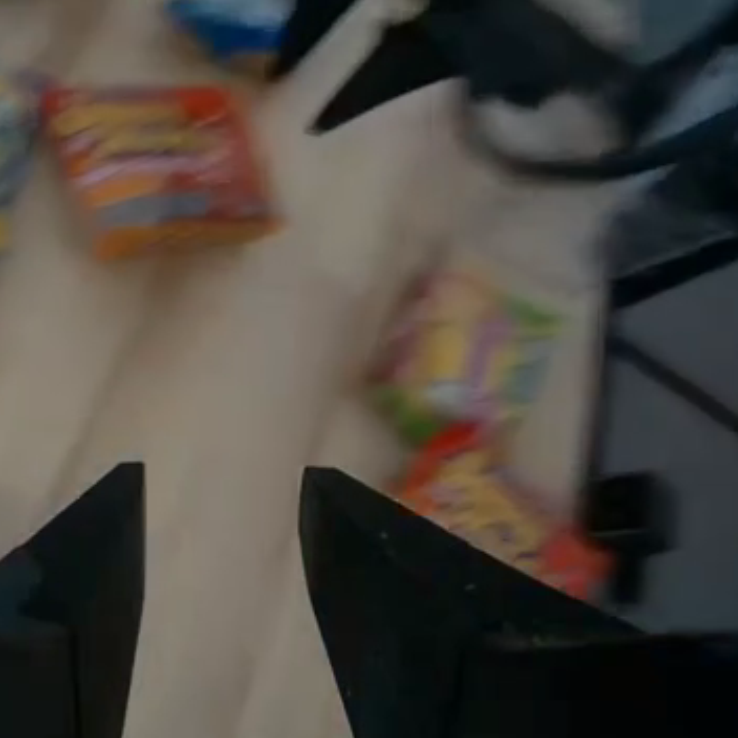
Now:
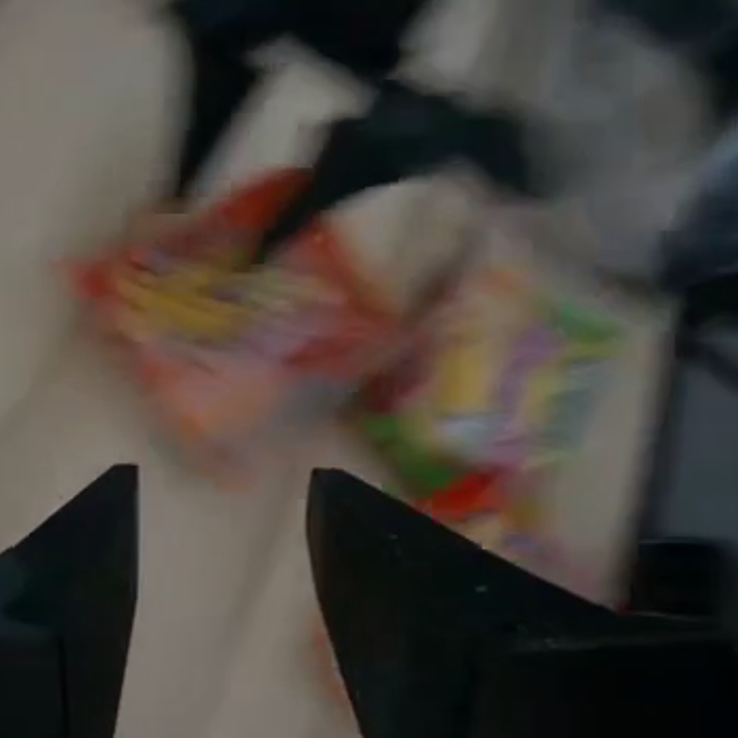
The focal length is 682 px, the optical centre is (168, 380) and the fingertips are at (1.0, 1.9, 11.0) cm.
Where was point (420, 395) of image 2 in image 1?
[409, 368]
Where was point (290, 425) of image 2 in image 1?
[311, 394]
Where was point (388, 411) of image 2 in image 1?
[385, 382]
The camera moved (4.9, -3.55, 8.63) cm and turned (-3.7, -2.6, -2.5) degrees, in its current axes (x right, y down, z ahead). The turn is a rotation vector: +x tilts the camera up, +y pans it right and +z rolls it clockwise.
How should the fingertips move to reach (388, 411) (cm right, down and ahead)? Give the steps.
In image 1: (385, 382)
Lens distortion: small
With the camera's turn undone = (385, 382) rotated by (3.7, 2.6, 2.5) degrees = (421, 348)
Shift in y = 348 - 411 = -63 px
Pixels from centre = 348 - 380 = -32 px
Depth = (focal length × move down - pixels from centre × move ahead) / shift = (682 × (-3.55) - (-32) × 8.63) / (-63) = (-2421.1 - (-276.16)) / (-63) = -2144.94 / (-63) = 34.0 cm
Right of the camera = (x - centre x) × depth / focal length = (388 - 168) × 34.0 / 682 = 11.0 cm
Down from the camera = (y - centre y) × depth / focal length = (411 - 380) × 34.0 / 682 = 1.5 cm
From the fingertips = (right, down, depth) - fingertips = (11.0, 1.5, 34.0) - (1.0, 1.9, 11.0) = (10.0, -0.4, 23.0) cm
Would closing now pinch that exact spot? no
